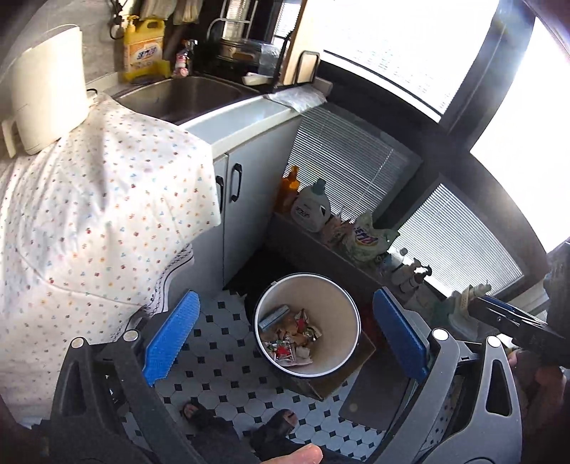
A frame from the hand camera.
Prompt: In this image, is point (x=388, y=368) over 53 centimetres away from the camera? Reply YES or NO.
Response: YES.

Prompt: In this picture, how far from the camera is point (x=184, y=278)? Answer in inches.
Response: 22.5 inches.

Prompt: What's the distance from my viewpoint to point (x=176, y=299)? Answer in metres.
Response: 0.597 metres.

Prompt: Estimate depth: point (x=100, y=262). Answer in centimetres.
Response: 21.8 centimetres.

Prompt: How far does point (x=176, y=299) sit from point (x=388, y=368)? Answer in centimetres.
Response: 121.1 centimetres.

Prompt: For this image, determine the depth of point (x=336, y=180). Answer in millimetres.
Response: 880 millimetres.

